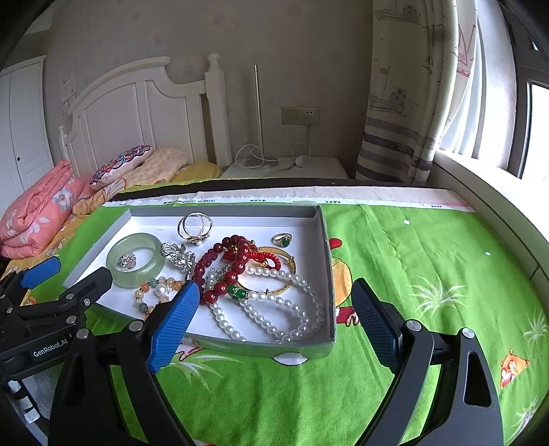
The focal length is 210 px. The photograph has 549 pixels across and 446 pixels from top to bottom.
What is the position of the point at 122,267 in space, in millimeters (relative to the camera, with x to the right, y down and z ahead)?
(-179, 46, 195)

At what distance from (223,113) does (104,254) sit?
0.872m

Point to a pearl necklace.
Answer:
(275, 309)

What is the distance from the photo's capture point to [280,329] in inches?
6.09

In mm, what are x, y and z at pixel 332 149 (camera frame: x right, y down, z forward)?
(277, -383, 964)

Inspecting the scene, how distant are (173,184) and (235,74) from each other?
0.724 m

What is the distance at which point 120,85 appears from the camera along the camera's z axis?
0.761 meters

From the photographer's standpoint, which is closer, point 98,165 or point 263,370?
point 263,370

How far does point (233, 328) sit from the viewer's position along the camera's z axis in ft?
0.517

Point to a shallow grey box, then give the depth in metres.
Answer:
(326, 247), 0.192 metres

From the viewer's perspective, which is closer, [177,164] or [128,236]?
[128,236]

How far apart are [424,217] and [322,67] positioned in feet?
2.778

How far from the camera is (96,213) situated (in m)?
0.344

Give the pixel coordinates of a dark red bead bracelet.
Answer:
(226, 271)

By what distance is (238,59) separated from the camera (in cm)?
74.4

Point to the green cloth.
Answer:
[429,268]

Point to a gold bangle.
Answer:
(285, 274)

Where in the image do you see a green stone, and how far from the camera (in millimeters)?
(283, 239), 237 millimeters

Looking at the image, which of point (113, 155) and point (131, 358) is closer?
point (131, 358)

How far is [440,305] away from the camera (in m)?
0.151

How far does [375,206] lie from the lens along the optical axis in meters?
0.308

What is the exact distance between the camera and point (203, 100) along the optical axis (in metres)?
0.851

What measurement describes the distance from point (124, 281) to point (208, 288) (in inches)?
3.88
